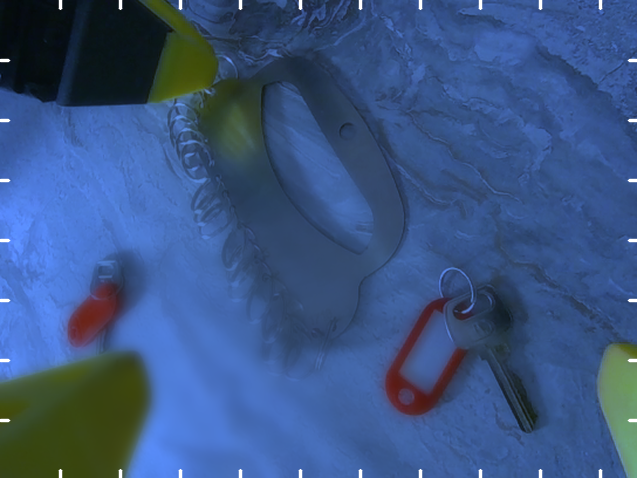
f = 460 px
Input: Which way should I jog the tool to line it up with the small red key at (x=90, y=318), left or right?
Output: The small red key at (x=90, y=318)? left.
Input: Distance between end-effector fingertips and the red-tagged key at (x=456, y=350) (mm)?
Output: I'd put it at 91 mm.
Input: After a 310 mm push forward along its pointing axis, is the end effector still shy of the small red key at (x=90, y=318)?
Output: no
